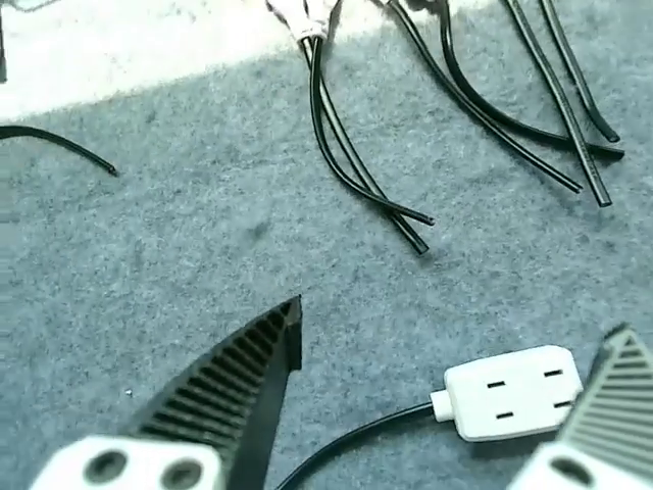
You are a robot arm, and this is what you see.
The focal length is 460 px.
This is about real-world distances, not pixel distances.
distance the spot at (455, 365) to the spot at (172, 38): 0.228 meters
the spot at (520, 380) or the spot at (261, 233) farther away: the spot at (261, 233)
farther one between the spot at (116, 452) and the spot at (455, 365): the spot at (455, 365)
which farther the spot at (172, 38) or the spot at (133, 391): the spot at (172, 38)
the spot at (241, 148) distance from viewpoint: 0.237 meters
